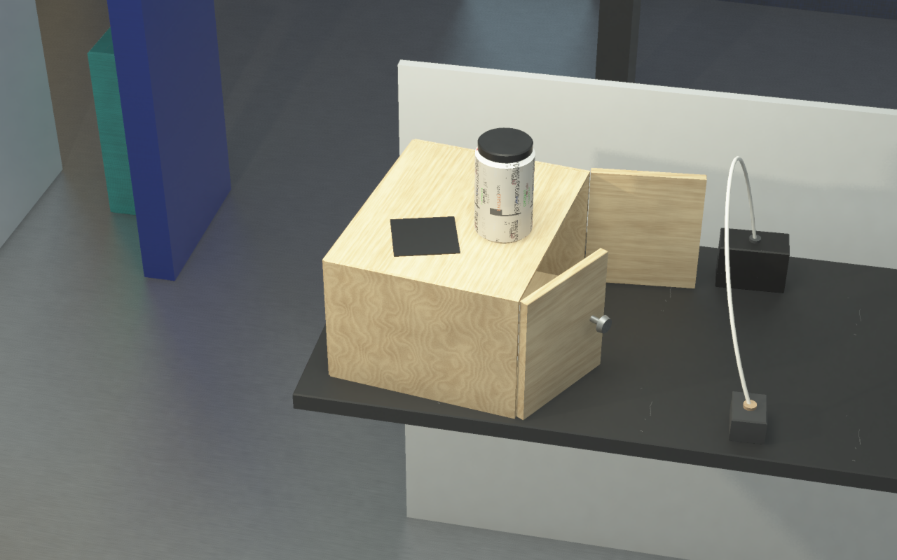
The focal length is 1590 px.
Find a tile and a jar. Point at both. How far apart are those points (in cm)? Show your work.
Tile: at (425, 236), depth ≈ 232.8 cm
Jar: at (504, 185), depth ≈ 225.3 cm
Gap across the image ≈ 13.4 cm
Depth gap = 232.8 - 225.3 = 7.5 cm
Distance = √(gap across the image² + depth gap²) = √(13.4² + 7.5²) = 15.4 cm
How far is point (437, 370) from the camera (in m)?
2.322
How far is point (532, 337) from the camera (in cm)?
224.0
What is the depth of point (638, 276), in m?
2.584
